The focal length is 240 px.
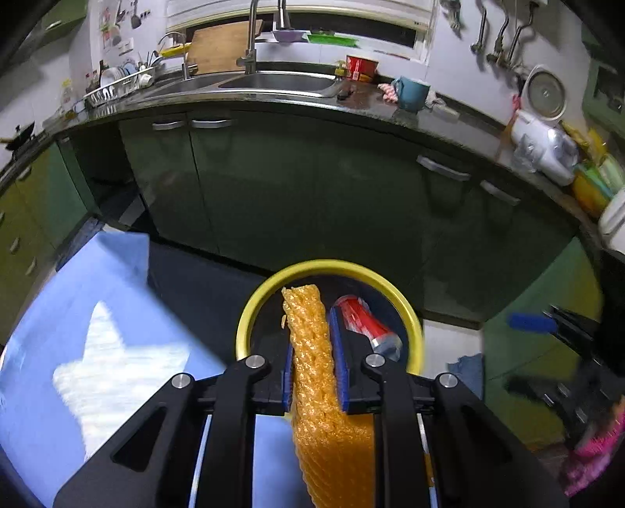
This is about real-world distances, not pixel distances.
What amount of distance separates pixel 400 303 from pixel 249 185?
583mm

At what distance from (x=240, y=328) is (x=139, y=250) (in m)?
0.247

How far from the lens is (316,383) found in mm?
86

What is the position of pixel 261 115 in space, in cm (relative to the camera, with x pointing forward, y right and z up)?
(52.0, -12.2, 35.7)

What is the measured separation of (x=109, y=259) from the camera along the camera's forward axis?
24.3 cm

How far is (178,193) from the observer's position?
2.698 ft

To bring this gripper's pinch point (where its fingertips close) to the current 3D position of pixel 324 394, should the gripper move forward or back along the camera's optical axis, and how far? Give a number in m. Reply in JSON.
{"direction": "back", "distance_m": 0.047}

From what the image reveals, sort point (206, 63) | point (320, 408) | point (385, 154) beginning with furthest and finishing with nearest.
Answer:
point (206, 63)
point (385, 154)
point (320, 408)

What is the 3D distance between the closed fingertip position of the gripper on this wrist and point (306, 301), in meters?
0.019

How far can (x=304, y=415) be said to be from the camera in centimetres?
8.1

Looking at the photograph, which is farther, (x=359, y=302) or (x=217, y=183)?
(x=217, y=183)

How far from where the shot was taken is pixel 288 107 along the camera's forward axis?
0.489 metres

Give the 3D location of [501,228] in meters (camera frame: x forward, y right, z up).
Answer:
(0.546, 0.569, 0.086)

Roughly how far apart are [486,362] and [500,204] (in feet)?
2.600

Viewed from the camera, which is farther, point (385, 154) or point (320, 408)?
point (385, 154)

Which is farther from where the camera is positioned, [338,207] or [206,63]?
[206,63]

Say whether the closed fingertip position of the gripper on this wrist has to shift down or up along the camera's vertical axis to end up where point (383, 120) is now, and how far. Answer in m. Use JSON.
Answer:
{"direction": "up", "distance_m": 0.341}

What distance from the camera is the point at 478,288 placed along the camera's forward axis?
76.7cm

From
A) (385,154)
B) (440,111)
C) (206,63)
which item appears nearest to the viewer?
(385,154)

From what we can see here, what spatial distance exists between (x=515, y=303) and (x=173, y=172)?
1.473 metres

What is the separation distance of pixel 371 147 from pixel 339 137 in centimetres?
8.1

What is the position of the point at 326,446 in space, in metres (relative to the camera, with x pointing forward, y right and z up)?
(0.073, 0.006, -0.074)

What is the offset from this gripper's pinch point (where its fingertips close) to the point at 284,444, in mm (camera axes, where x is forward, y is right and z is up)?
(32, -22, -128)

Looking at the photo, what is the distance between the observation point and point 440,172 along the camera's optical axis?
0.490 metres

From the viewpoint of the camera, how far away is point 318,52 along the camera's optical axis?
754 millimetres

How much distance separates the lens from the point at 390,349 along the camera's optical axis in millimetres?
272

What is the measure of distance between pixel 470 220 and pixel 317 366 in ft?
2.223
